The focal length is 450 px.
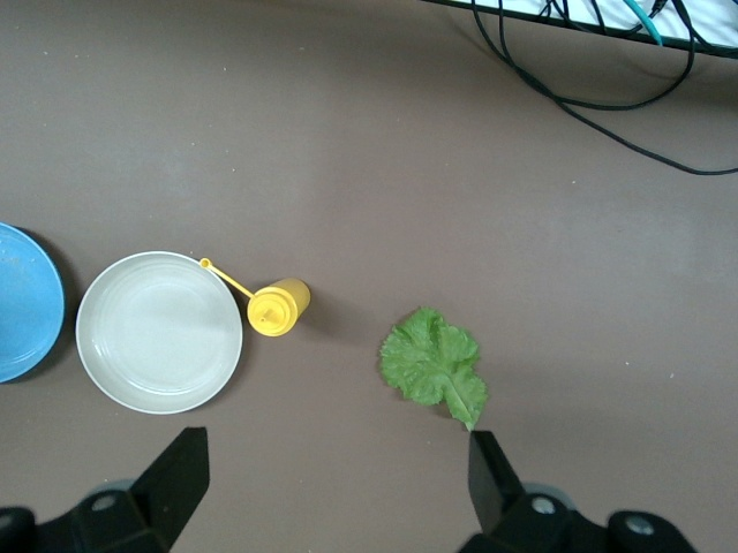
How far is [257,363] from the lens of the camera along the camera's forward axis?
1.865 ft

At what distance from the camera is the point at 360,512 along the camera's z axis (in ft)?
1.92

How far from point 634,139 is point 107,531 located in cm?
66.1

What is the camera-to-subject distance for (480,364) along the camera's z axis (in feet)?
1.91

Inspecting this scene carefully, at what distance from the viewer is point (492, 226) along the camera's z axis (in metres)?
0.57

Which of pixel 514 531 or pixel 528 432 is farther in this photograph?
pixel 528 432

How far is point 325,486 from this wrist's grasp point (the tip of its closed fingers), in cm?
47.2

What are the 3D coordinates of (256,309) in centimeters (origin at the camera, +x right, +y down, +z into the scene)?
(-10.7, 2.9, 41.3)

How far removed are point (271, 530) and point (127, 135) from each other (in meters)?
0.54

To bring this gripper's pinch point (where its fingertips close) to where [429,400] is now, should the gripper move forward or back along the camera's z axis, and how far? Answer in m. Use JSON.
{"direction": "forward", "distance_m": 0.394}

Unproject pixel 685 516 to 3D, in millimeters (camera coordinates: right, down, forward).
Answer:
(428, 325, 603)

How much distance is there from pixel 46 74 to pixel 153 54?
13.1 cm

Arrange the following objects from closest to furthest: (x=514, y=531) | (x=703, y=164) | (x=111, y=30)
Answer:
(x=514, y=531)
(x=111, y=30)
(x=703, y=164)

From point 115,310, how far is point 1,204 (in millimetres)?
193

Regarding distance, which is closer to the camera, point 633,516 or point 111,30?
point 633,516

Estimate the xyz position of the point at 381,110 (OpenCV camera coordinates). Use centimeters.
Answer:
(1.2, -21.0, 55.6)

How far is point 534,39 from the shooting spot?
1.831 feet

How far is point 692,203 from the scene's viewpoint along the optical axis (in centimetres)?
57.9

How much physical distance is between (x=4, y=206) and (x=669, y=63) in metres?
0.85

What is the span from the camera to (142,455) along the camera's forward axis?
1.868 feet

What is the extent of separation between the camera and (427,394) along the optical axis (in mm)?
559

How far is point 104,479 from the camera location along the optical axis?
569 millimetres

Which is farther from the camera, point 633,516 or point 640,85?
point 640,85

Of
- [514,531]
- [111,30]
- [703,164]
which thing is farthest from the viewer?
[703,164]

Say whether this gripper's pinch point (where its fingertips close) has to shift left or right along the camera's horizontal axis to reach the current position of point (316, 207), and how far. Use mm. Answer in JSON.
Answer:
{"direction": "left", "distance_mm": 58}

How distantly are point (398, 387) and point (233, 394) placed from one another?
0.694 ft

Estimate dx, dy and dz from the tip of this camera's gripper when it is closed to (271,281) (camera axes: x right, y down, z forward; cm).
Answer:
(-11.5, -5.5, 39.9)
